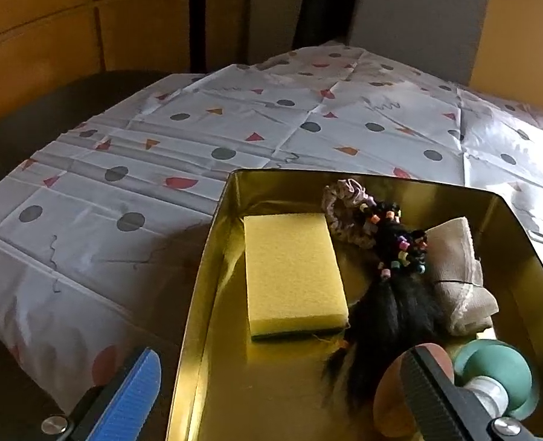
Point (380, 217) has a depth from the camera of 305 mm.
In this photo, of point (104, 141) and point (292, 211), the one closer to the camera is point (292, 211).
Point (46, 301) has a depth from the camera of 276 mm.
